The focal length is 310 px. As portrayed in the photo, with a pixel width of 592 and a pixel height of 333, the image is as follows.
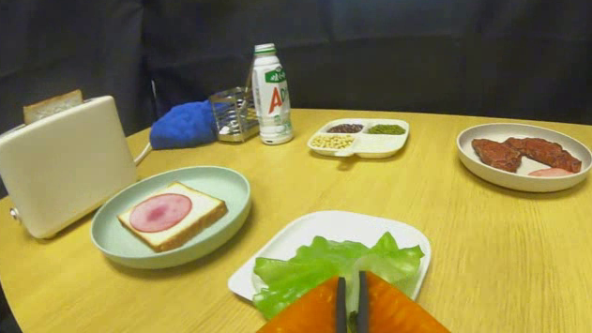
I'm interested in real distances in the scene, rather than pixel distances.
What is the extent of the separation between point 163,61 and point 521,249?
1.31 m

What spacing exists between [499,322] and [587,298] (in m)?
0.08

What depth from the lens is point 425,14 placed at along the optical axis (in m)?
0.56

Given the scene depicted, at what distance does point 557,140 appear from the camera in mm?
336

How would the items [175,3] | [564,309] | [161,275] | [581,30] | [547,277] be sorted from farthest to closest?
[175,3]
[581,30]
[161,275]
[547,277]
[564,309]

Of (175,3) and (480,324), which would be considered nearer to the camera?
(480,324)

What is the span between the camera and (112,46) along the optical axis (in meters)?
0.97

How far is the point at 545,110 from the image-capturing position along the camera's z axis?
495 millimetres

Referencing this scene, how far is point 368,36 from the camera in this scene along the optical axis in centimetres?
66.3

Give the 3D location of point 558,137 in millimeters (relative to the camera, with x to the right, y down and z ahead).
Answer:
(391, -49, 337)

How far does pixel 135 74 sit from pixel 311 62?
0.78 metres

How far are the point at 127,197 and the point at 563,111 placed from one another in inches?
32.57

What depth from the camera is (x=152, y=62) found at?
1.15 m

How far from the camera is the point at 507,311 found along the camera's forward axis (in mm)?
155

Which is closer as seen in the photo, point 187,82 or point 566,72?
point 566,72

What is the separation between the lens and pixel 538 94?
19.30 inches

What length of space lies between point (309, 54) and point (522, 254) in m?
0.74

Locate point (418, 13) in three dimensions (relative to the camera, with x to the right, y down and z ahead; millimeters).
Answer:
(260, -398, 570)

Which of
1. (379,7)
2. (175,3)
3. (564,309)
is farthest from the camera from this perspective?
(175,3)

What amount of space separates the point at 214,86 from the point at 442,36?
0.75 m

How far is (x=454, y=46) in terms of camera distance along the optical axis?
0.56 metres

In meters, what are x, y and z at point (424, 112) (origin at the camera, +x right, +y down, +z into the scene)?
(0.297, -0.147, 0.663)

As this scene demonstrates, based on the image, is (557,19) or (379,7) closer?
(557,19)
